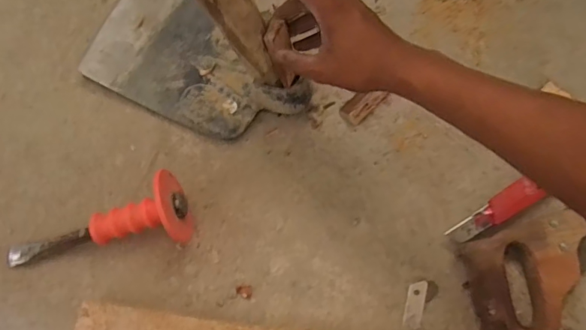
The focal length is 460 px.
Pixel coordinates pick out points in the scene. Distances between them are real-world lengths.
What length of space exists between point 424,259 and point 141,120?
14.23 inches

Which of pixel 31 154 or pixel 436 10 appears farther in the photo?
pixel 436 10

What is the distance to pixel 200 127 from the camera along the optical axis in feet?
1.750

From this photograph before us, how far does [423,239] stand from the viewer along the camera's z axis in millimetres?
508

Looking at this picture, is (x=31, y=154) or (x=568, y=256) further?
(x=31, y=154)

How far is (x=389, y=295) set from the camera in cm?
48.5

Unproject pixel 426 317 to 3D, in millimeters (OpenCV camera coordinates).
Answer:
(138, 158, 481)

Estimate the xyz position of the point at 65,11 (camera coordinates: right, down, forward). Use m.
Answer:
(-0.302, -0.204, 0.594)

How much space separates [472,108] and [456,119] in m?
0.021

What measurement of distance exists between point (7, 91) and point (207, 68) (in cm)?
24.7

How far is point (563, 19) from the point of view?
58.5 centimetres

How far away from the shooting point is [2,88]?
0.551 metres

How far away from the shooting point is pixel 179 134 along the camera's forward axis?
0.539 meters

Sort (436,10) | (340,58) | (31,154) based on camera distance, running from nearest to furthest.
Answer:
(340,58)
(31,154)
(436,10)

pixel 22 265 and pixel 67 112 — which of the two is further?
pixel 67 112

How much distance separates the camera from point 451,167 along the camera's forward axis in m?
0.523

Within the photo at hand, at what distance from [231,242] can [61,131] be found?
24.5cm

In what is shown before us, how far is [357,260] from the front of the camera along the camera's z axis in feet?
1.626

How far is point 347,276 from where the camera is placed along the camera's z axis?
49.1 centimetres

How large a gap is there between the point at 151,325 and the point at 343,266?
203 mm

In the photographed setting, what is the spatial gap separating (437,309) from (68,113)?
47.7 cm

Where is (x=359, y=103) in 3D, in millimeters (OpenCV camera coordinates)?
(79, -73, 541)

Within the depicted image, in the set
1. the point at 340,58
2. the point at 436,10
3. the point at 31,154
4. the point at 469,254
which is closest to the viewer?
the point at 340,58
